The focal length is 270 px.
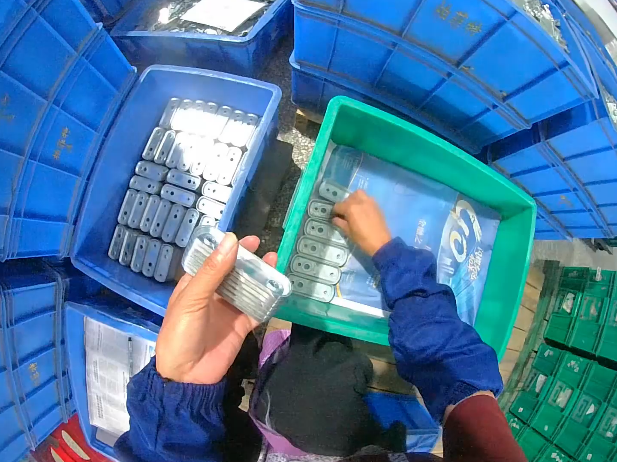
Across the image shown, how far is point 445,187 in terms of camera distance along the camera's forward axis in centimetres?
51.1

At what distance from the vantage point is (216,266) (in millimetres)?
182

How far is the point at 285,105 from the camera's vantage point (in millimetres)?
831

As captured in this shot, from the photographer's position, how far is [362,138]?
0.469m

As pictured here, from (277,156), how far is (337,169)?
0.218m

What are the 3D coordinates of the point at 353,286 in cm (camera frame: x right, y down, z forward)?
(8.9, 10.9, 50.6)

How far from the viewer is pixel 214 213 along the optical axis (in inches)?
23.38

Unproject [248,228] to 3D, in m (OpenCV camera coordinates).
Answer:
(-0.158, -0.008, 0.687)

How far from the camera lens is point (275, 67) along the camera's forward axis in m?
0.817

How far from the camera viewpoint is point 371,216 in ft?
1.343

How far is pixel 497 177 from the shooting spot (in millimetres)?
385

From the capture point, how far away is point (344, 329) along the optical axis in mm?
354

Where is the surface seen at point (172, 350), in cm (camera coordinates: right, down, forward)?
(-9.7, 8.4, 15.7)

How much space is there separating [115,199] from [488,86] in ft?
2.923

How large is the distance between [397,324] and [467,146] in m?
0.492
